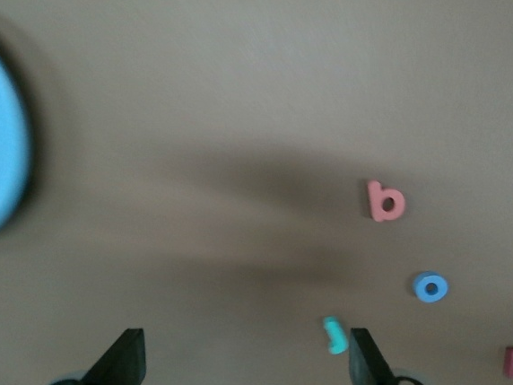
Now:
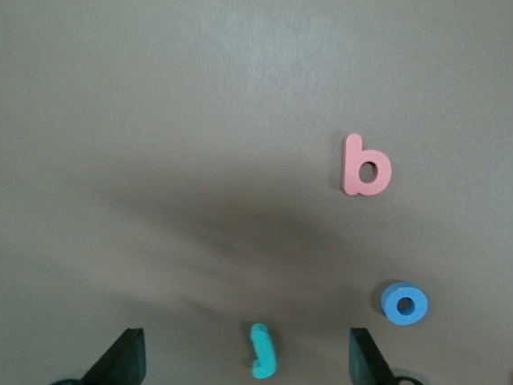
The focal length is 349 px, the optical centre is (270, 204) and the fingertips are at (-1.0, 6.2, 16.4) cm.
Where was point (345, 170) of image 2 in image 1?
[371, 205]
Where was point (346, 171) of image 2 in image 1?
[372, 206]
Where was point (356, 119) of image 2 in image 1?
[374, 169]
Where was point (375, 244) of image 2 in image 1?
[402, 250]
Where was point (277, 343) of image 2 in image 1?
[344, 328]
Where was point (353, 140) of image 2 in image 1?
[374, 185]
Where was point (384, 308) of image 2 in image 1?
[415, 291]
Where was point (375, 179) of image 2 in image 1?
[394, 209]
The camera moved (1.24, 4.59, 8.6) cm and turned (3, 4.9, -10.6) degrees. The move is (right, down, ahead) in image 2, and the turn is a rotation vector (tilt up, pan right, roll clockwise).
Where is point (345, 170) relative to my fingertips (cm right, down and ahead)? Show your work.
Same point in image 1: (371, 205)
Lens distortion: small
With the camera's turn undone = (371, 205) rotated by (-3, -4.9, 10.6) degrees = (336, 239)
Shift in y = 239 − 170 = 69 px
Pixels from centre = 239 − 204 = 35 px
Depth = (focal length × move down − pixels from centre × move ahead) ÷ shift = (349 × 4.59 − 35 × 8.6) ÷ 69 = (1601.91 − 301) ÷ 69 = 1300.91 ÷ 69 = 18.9 cm
Right of the camera = (x − centre x) × depth ÷ focal length = (345 − 270) × 18.9 ÷ 349 = 4.1 cm
Down from the camera = (y − centre y) × depth ÷ focal length = (170 − 204) × 18.9 ÷ 349 = -1.8 cm
From the fingertips = (right, down, depth) − fingertips = (4.1, -1.8, 18.9) − (-1.0, 6.2, 16.4) = (5.1, -8.0, 2.5) cm
Is that point where the fingertips would close? no
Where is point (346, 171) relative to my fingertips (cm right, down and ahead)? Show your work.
Same point in image 1: (372, 206)
Lens distortion: small
With the camera's turn undone = (372, 206) rotated by (-3, -4.9, 10.6) degrees = (337, 240)
Shift in y = 240 − 171 = 69 px
Pixels from centre = 240 − 204 = 36 px
Depth = (focal length × move down − pixels from centre × move ahead) ÷ shift = (349 × 4.59 − 36 × 8.6) ÷ 69 = (1601.91 − 309.6) ÷ 69 = 1292.31 ÷ 69 = 18.7 cm
Right of the camera = (x − centre x) × depth ÷ focal length = (346 − 270) × 18.7 ÷ 349 = 4.1 cm
Down from the camera = (y − centre y) × depth ÷ focal length = (171 − 204) × 18.7 ÷ 349 = -1.8 cm
From the fingertips = (right, down, depth) − fingertips = (4.1, -1.8, 18.7) − (-1.0, 6.2, 16.4) = (5.1, -8.0, 2.3) cm
Is that point where the fingertips would close? no
